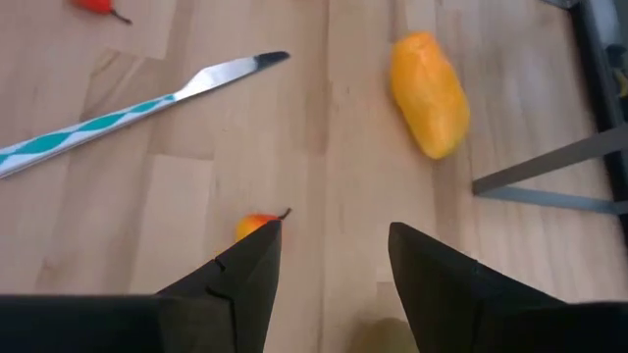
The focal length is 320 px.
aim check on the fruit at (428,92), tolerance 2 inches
no
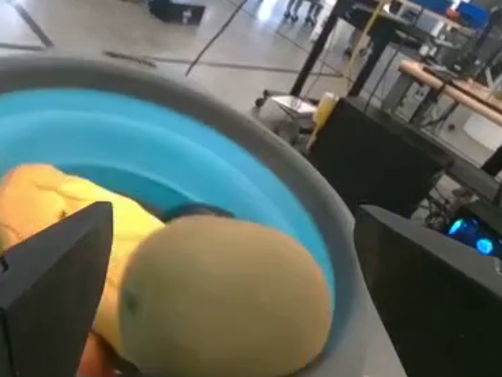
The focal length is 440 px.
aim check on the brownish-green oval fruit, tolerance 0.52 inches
no
